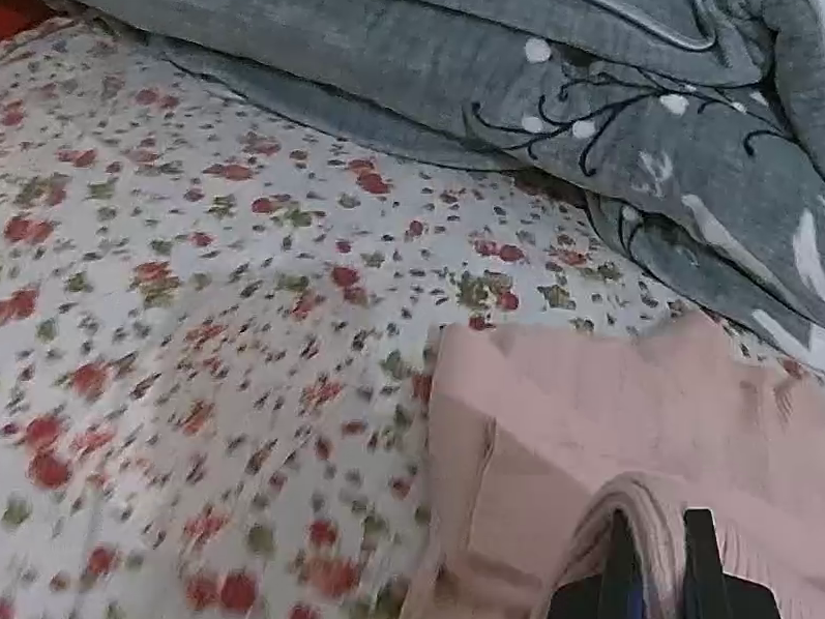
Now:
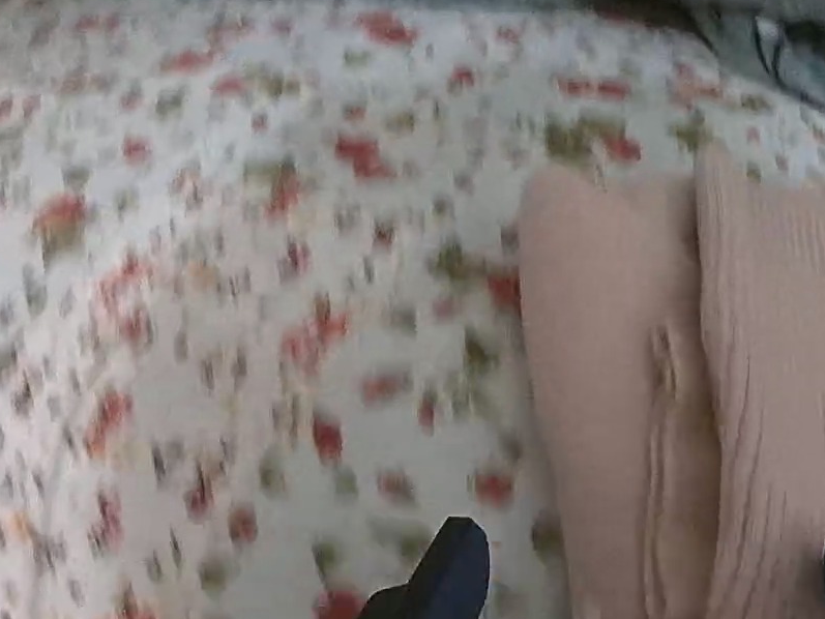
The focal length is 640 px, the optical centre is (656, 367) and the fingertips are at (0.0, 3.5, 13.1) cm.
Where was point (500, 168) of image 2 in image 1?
[429, 303]
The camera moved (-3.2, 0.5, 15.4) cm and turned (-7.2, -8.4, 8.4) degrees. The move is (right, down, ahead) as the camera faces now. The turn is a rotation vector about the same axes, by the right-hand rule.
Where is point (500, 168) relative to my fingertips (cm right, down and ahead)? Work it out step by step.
Match in image 1: (429, 303)
Lens distortion: too large to triangulate
Estimated depth ≈ 21.7 cm
Right of the camera ≈ -5.6 cm
Down from the camera ≈ -7.2 cm
From the fingertips = (right, down, depth) - fingertips = (-5.6, -7.2, 21.7) - (0.0, 3.5, 13.1) = (-5.6, -10.7, 8.6) cm
Between the fingers? no
